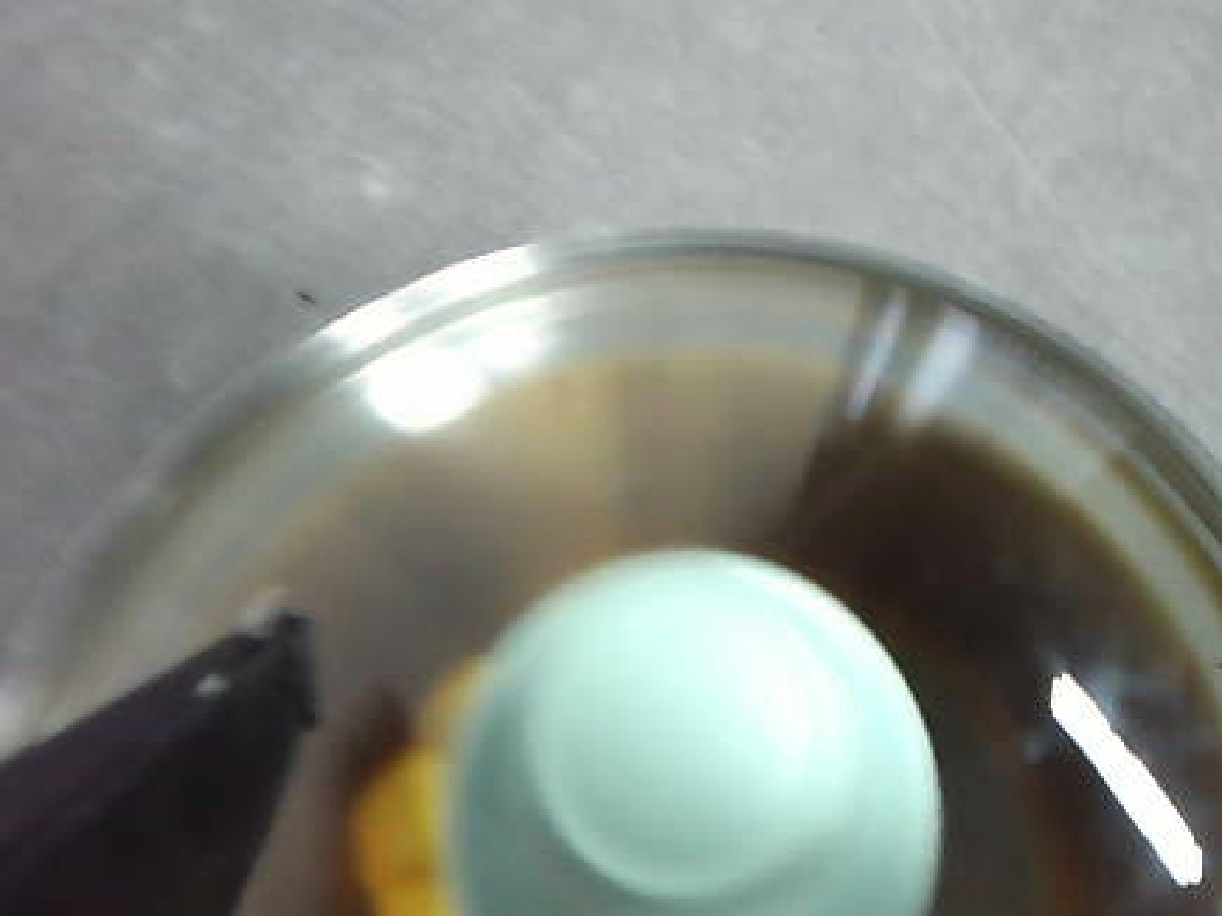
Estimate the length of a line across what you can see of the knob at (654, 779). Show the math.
Actual size ≈ 4.9 cm
Edge pixels: (436, 779), (936, 779)
Apparent size = 936 - 436 = 500 px
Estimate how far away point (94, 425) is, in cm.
31.8
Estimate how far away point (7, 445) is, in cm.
31.4
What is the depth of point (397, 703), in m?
0.147
